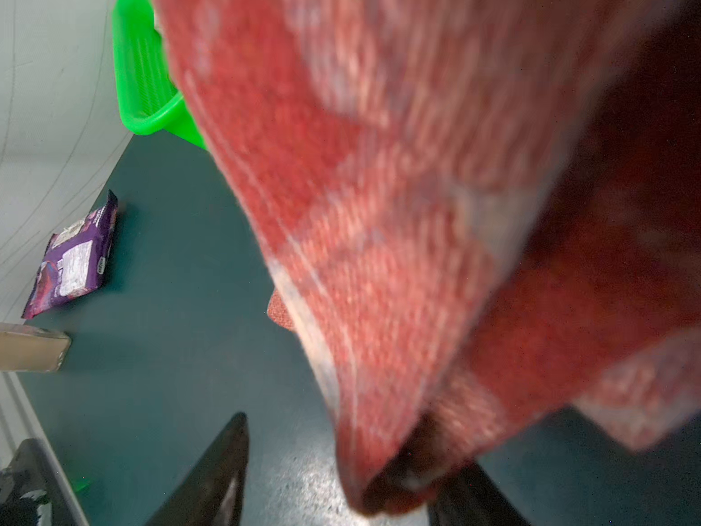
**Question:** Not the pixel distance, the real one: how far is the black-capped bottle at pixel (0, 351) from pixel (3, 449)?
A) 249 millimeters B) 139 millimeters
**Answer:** B)

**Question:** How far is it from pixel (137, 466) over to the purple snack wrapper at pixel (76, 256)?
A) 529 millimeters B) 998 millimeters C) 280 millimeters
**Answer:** C)

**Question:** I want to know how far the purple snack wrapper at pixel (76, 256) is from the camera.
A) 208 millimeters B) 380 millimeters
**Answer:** B)

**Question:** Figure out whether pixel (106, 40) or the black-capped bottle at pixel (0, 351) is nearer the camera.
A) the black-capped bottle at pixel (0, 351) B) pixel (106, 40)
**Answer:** A)

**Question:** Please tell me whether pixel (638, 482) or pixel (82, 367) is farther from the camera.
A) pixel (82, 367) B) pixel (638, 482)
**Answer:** A)

